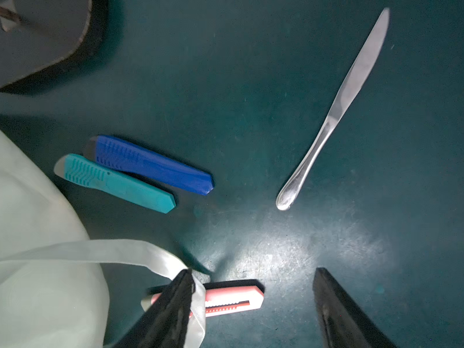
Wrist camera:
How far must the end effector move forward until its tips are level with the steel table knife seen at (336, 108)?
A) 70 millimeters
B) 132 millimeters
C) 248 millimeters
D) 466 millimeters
B) 132 millimeters
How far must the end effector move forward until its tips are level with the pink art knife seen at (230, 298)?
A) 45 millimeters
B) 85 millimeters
B) 85 millimeters
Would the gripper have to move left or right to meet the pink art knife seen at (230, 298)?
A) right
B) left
B) left
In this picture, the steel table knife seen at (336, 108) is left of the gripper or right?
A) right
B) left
A) right
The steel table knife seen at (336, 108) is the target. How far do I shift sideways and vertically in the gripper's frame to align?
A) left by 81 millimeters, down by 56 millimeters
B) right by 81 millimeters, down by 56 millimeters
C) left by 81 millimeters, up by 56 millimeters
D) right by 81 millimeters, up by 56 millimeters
D) right by 81 millimeters, up by 56 millimeters
